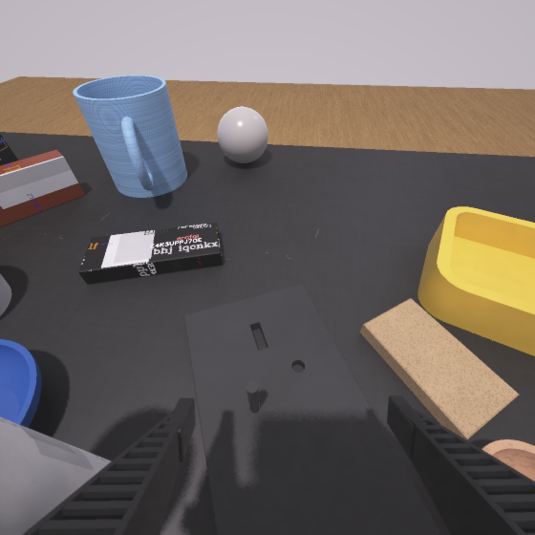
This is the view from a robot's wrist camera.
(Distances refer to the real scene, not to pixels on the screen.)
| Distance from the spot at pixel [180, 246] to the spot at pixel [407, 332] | 18.2 centimetres |
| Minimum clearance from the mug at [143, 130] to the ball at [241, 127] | 4.6 centimetres |
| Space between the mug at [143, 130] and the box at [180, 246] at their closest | 5.0 centimetres |
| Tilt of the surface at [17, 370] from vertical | 48° |
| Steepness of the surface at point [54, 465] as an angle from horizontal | 90° |
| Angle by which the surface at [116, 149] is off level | 90° |
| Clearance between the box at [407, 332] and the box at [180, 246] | 12.2 centimetres |
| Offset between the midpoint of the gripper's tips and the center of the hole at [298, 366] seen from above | 4.1 centimetres |
